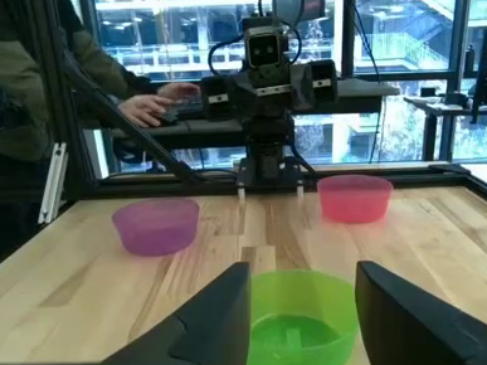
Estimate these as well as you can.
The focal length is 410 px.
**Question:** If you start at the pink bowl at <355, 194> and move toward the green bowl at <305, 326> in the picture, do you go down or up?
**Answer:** down

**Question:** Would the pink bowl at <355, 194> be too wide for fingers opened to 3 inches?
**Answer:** yep

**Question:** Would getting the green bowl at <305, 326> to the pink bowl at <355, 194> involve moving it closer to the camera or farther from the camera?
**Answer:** farther

